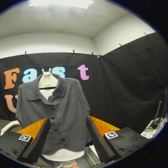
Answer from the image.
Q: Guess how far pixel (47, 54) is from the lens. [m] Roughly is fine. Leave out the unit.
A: 1.03
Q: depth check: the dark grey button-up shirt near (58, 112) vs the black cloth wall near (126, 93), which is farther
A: black cloth wall
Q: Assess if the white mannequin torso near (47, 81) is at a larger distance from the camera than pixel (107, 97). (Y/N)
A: N
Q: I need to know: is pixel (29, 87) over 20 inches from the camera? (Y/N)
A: N
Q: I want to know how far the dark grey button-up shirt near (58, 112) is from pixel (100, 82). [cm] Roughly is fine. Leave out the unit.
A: 115
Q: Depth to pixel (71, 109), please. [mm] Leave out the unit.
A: 422
